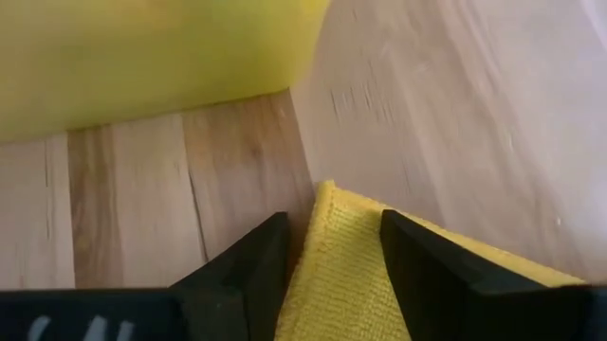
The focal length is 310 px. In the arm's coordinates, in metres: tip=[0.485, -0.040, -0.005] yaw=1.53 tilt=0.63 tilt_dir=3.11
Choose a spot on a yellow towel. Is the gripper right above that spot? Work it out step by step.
Yellow towel: pixel (340, 307)
Where the gripper would land: (338, 224)
Offset right in the picture ≈ 0.000 m
Offset up in the picture ≈ -0.027 m
Picture right, in the arm's axes = (cos(yaw), sin(yaw)) = (cos(1.53), sin(1.53)) = (0.041, 0.999)
Picture up, in the arm's axes = (-sin(yaw), cos(yaw)) = (-0.999, 0.041)
Move = offset right * picture right + offset up * picture up = 0.000 * (0.041, 0.999) + (-0.027) * (-0.999, 0.041) = (0.027, -0.001) m
New position = tip + move = (0.485, -0.040) + (0.027, -0.001) = (0.512, -0.041) m
Length of the move = sqrt(0.027^2 + (-0.001)^2) = 0.027 m
Lined up (within 0.02 m)? 0.027 >= 0.02, so no
